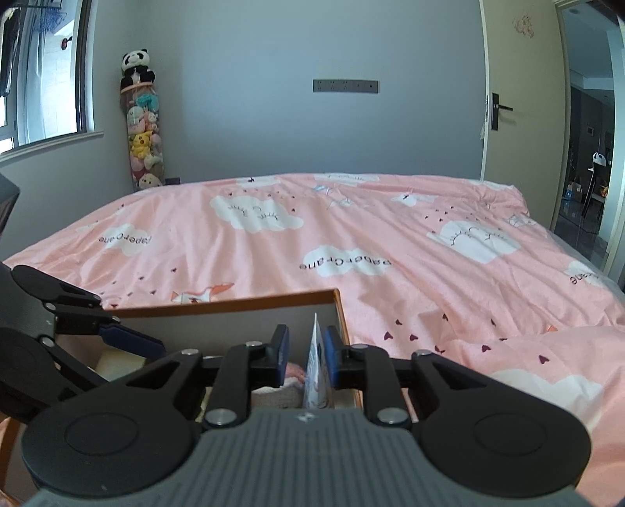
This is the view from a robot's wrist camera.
Given the point at (187, 300) and the point at (474, 59), return the one farther from the camera.

The point at (474, 59).

Compute the depth of the point at (361, 71) in camera coordinates. Spell it out.

One hundred fifty-seven centimetres.

More than 85 centimetres between the camera and the point at (453, 101)?

Yes.

What's the depth to the point at (331, 320)? Spell it out.

Twenty-three centimetres.

